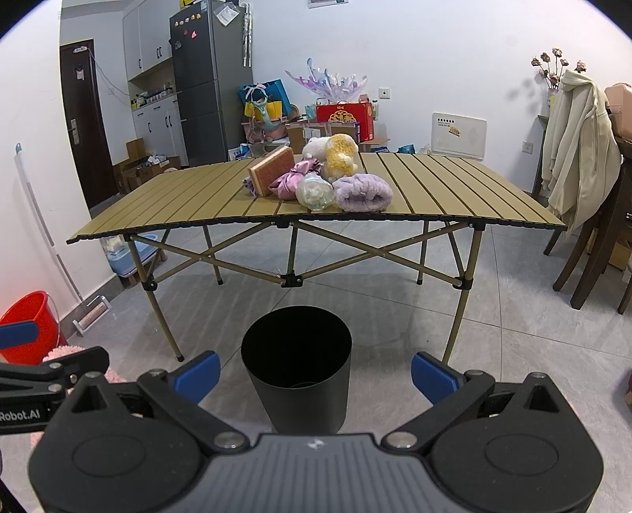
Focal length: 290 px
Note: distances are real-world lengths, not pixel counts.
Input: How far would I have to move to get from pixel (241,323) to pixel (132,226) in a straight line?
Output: 55.8 cm
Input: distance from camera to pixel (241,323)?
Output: 102.1 cm
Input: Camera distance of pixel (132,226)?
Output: 55.3 cm
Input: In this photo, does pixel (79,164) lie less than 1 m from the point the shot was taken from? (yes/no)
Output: No
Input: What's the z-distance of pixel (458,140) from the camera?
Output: 192.3 cm
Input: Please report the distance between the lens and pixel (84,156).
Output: 236.5 cm
